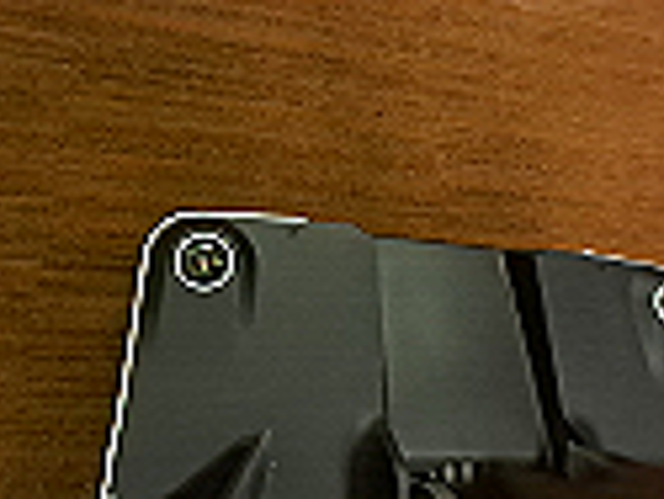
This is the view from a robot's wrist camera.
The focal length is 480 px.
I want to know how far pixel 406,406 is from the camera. Approximately 0.473m.
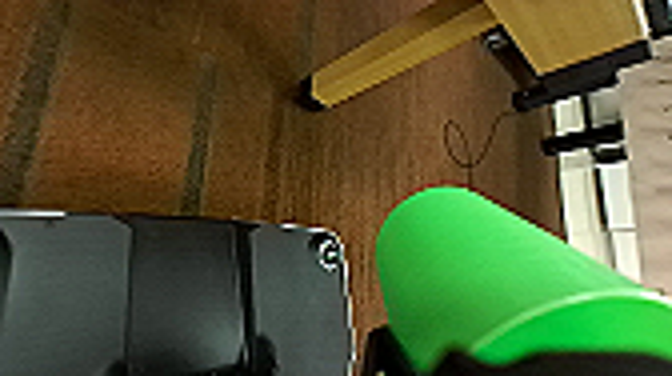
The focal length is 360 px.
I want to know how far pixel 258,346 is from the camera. Approximately 0.606m.
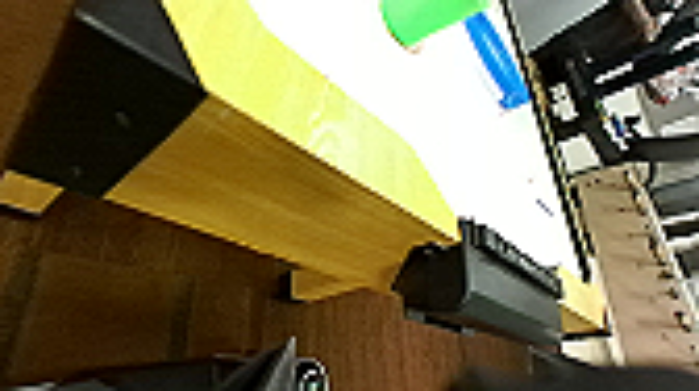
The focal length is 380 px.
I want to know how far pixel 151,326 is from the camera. Approximately 0.850m.
